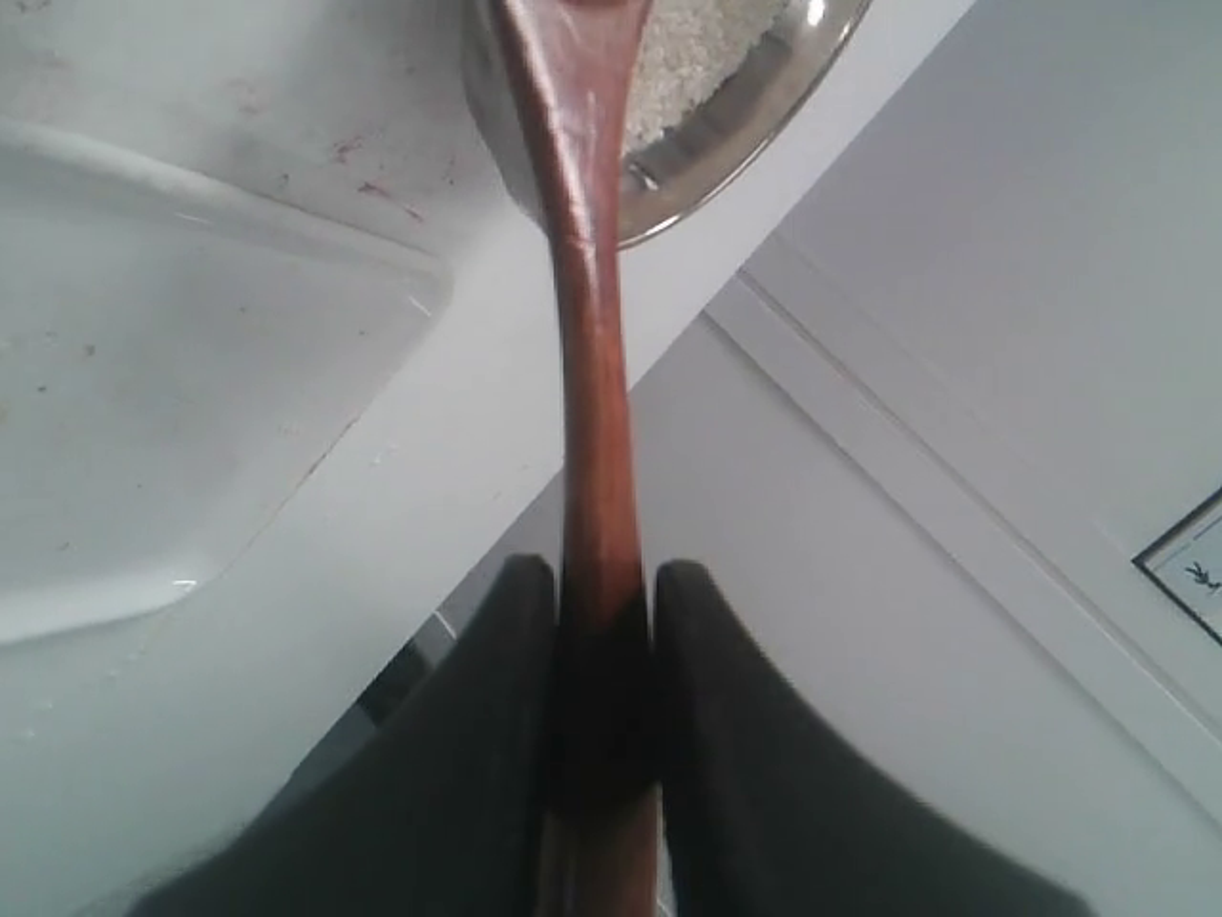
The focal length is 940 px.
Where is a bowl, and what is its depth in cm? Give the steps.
Location: (673, 176)
Edge pixels: (716, 93), (766, 146)
Size in the image = √((766 - 716)² + (146 - 93)²) = 73 px
Real size ≈ 2.6 cm
Distance = focal length × real size / size in the image = 940 × 2.6 / 73 = 33.5 cm
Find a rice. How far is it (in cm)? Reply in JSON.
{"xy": [697, 39], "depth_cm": 30.9}
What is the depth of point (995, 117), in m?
1.034
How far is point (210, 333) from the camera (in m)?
0.303
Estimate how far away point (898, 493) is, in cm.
104.9
